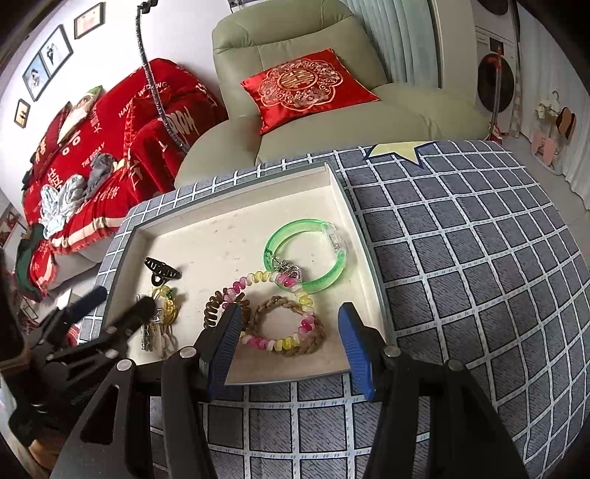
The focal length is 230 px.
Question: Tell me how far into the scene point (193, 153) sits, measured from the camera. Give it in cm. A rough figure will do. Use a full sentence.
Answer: The distance from the camera to point (193, 153) is 61 centimetres.

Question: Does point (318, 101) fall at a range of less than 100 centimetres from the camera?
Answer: Yep.

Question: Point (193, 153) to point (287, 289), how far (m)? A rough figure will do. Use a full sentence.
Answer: The estimated distance from point (287, 289) to point (193, 153) is 0.61 metres.

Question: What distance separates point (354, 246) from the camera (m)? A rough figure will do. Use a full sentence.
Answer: From the lens, point (354, 246) is about 0.19 metres away.

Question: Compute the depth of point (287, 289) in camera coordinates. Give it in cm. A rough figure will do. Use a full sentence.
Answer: Point (287, 289) appears at a camera distance of 19 centimetres.

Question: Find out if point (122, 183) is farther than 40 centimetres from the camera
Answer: Yep.

